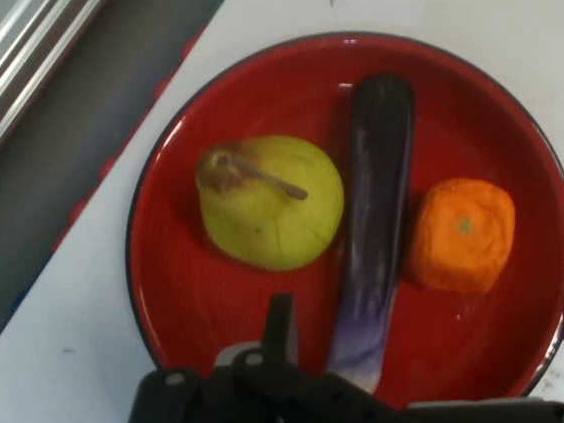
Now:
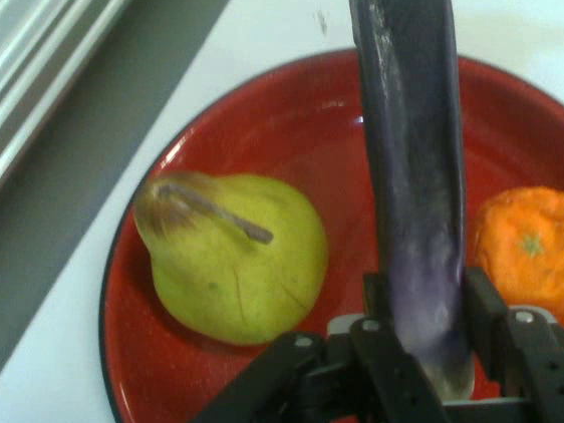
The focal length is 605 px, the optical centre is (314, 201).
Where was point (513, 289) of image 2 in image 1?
[444, 258]
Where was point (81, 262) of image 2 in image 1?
[110, 187]
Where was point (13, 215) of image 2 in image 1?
[47, 126]
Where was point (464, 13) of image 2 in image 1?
[457, 2]
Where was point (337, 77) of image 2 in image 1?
[336, 56]
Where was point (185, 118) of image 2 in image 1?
[203, 71]
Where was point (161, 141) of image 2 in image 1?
[181, 90]
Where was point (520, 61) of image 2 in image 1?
[497, 55]
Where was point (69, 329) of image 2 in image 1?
[99, 241]
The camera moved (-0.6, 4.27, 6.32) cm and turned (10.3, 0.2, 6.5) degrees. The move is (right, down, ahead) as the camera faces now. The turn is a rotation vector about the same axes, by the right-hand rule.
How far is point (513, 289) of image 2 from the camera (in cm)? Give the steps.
In image 1: (444, 258)
Lens distortion: small
With the camera's turn undone = (444, 258) rotated by (-10.3, -0.2, -6.5) degrees = (458, 355)
Shift in y = 355 − 289 = 66 px
Pixels from centre = 355 − 201 = 154 px
Depth = (focal length × move down − pixels from centre × move ahead) ÷ shift = (605 × 4.27 − 154 × 6.32) ÷ 66 = (2583.35 − 973.28) ÷ 66 = 1610.07 ÷ 66 = 24.4 cm
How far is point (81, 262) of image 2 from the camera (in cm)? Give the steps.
In image 1: (110, 187)
Lens distortion: small
With the camera's turn undone = (110, 187) rotated by (-10.3, -0.2, -6.5) degrees = (110, 320)
Shift in y = 320 − 262 = 58 px
Pixels from centre = 320 − 201 = 119 px
Depth = (focal length × move down − pixels from centre × move ahead) ÷ shift = (605 × 4.27 − 119 × 6.32) ÷ 58 = (2583.35 − 752.08) ÷ 58 = 1831.27 ÷ 58 = 31.6 cm
